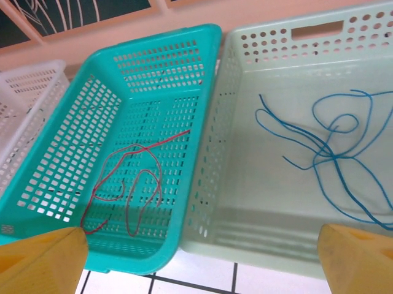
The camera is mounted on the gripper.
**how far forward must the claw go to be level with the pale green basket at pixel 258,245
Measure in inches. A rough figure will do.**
5 in ahead.

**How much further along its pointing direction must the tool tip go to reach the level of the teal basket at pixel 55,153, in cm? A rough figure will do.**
Roughly 26 cm ahead of the tips.

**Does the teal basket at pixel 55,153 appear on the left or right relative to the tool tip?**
Going by the photo, left.

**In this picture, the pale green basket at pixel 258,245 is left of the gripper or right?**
From what I can see, right.

